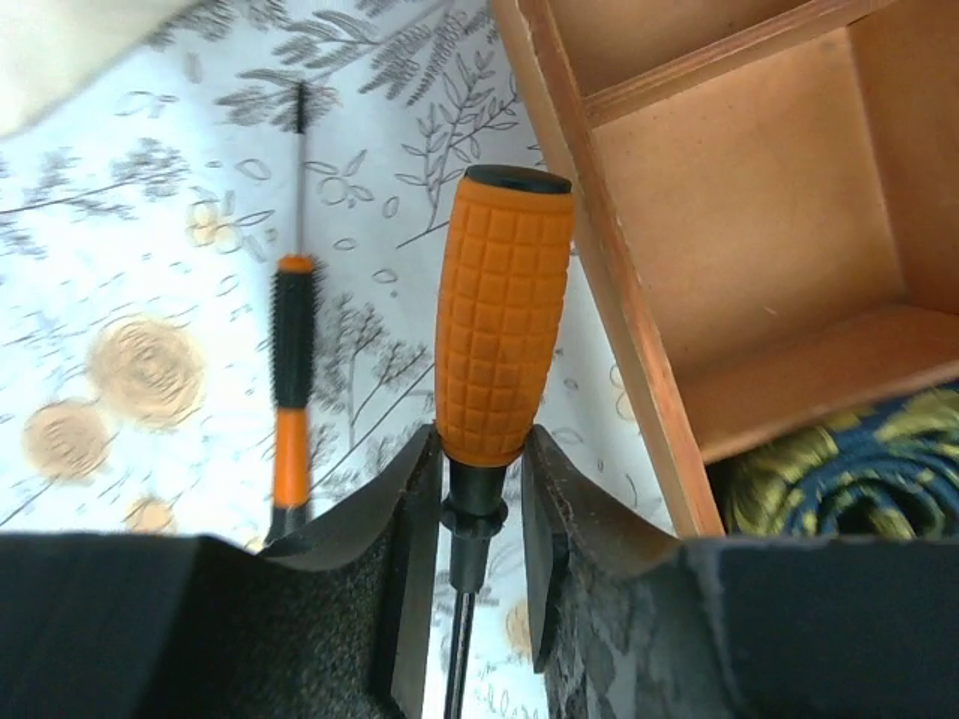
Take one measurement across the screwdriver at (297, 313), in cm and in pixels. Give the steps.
Physical size ≈ 1.2 cm
Edge pixels: (273, 312), (314, 314)
Size in the image = √((314 - 273)² + (314 - 312)²) = 41 px
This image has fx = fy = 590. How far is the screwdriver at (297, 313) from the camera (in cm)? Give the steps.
Distance from the camera = focal length · physical size / size in the image = 590 · 1.2 / 41 = 17.3 cm
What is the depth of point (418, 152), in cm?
17.0
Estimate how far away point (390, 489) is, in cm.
9.9
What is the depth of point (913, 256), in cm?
16.3
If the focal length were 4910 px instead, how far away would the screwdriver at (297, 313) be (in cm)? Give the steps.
Distance from the camera = focal length · physical size / size in the image = 4910 · 1.2 / 41 = 143.7 cm
